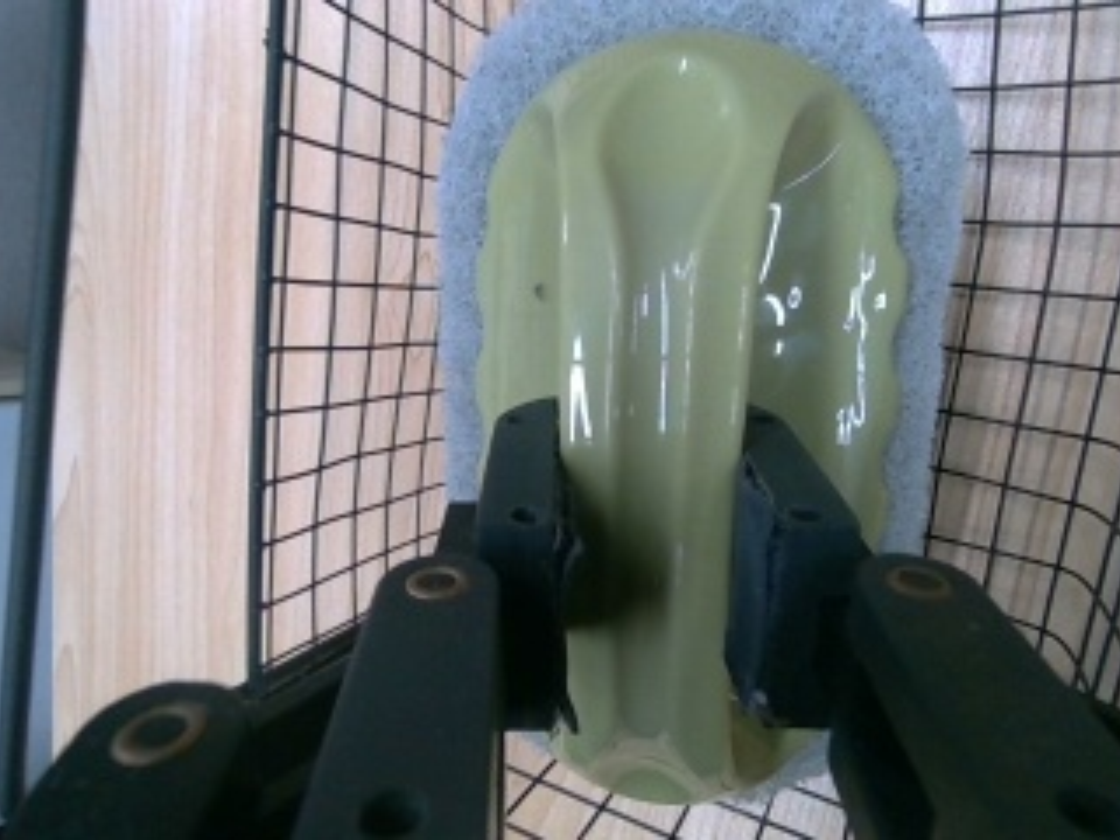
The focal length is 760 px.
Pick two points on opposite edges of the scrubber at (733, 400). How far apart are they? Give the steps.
Physical span ≈ 6.9 cm
Endpoints: (449, 400), (936, 400)
Apparent span = 936 - 449 = 487 px
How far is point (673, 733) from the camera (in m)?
0.09
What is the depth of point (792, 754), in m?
0.10
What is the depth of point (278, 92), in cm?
13.0
